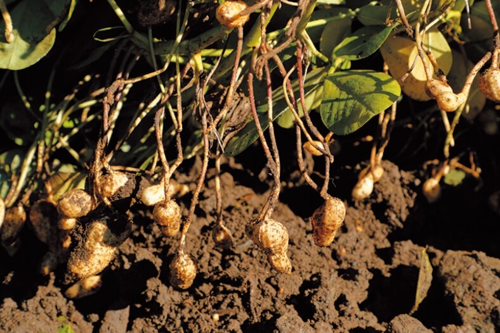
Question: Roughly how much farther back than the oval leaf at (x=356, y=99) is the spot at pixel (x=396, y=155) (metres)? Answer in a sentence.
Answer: Subtracting the depth of the oval leaf at (x=356, y=99) from that of the spot at pixel (x=396, y=155) gives 0.115 m.

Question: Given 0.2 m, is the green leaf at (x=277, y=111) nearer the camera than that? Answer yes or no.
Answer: no

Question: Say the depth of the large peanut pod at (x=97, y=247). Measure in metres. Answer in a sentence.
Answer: The large peanut pod at (x=97, y=247) is at a depth of 0.426 m.

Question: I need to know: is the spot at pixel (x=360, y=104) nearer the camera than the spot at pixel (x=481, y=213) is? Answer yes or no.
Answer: yes

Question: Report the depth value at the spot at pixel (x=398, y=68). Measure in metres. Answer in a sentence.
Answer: The spot at pixel (x=398, y=68) appears at a camera distance of 0.490 m.

